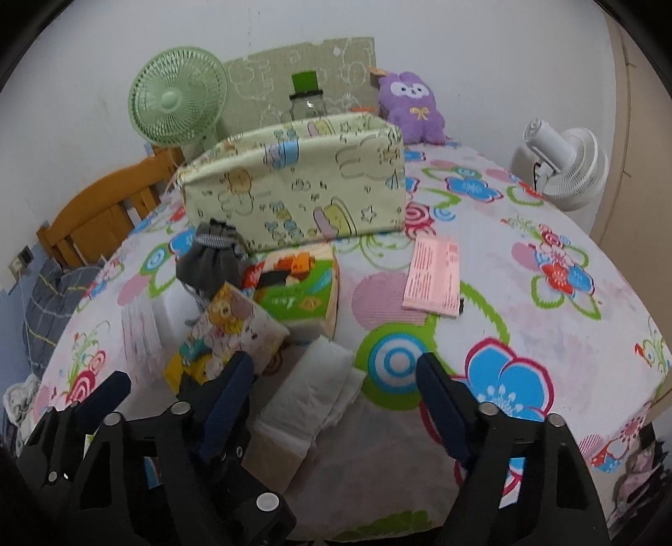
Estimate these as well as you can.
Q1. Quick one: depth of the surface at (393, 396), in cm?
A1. 12.9 cm

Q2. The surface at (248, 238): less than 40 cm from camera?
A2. yes

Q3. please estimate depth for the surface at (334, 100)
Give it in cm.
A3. 52.9 cm

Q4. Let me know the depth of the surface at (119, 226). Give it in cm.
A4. 66.0 cm

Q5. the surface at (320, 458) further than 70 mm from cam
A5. yes

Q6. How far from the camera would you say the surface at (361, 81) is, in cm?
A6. 49.3 cm

